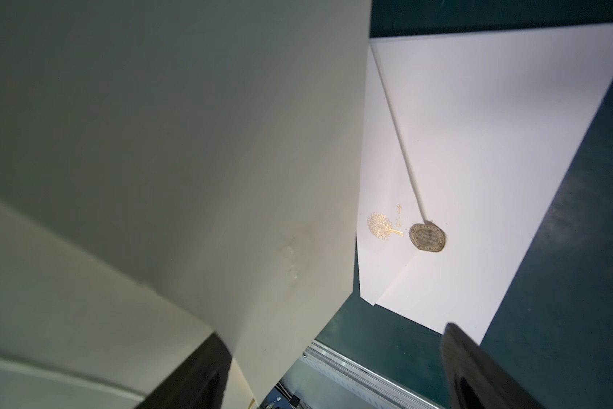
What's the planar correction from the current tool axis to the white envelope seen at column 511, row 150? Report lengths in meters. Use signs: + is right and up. [0.086, 0.056]
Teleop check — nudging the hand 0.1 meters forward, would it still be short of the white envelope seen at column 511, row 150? No
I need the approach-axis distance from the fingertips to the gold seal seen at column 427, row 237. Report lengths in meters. 0.082
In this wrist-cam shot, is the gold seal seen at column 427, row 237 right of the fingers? Yes
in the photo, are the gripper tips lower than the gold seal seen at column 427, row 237 Yes
